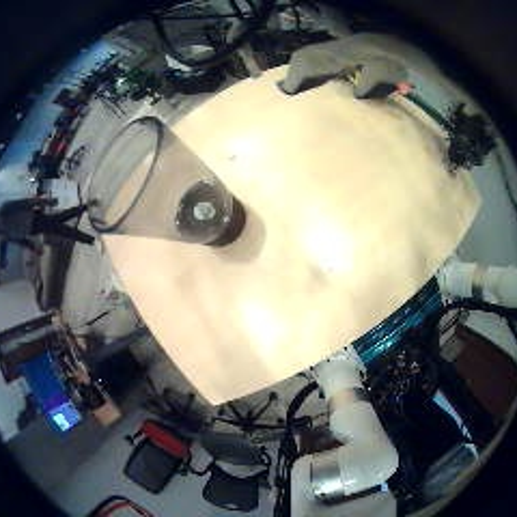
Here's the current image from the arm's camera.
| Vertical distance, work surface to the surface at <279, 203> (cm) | 0.0 |
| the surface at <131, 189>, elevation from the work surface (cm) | 25.3 |
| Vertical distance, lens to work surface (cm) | 33.6 |
